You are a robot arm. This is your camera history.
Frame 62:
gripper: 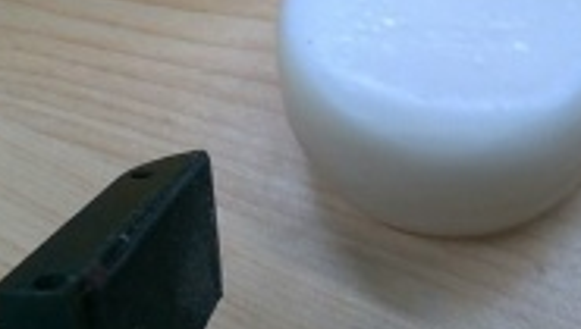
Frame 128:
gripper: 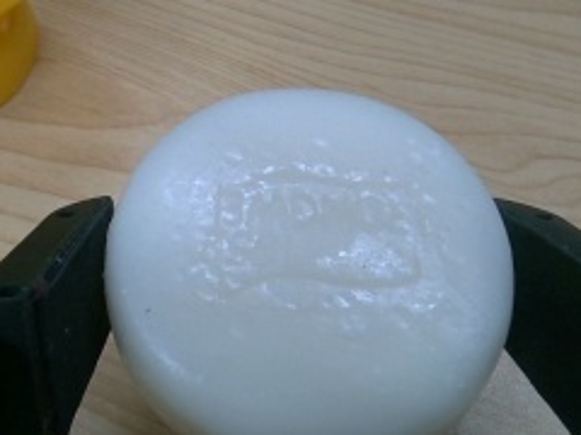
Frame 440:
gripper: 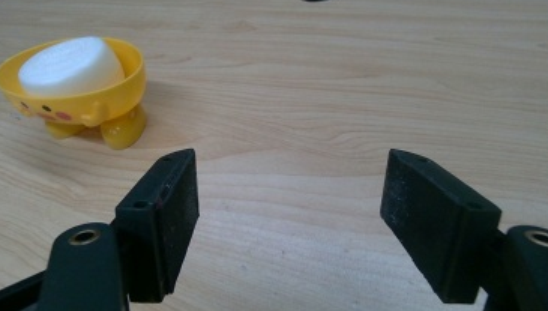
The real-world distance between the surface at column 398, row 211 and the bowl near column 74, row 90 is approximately 211 millimetres.
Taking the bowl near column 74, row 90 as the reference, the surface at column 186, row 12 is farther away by 183 millimetres.
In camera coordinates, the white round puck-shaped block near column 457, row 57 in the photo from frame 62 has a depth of 109 millimetres.
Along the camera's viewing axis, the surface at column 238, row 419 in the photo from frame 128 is 70 millimetres out.
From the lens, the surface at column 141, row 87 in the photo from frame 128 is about 158 millimetres away.
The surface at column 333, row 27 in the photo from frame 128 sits 176 millimetres from the camera.
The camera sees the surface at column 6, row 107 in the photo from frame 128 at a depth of 152 millimetres.
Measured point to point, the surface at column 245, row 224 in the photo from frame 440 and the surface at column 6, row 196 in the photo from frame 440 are 181 millimetres apart.
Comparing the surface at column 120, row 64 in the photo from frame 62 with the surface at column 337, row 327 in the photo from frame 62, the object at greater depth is the surface at column 120, row 64 in the photo from frame 62.
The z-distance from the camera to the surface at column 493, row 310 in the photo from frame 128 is 79 millimetres.
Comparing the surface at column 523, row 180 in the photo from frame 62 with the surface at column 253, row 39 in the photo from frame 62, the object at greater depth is the surface at column 253, row 39 in the photo from frame 62.
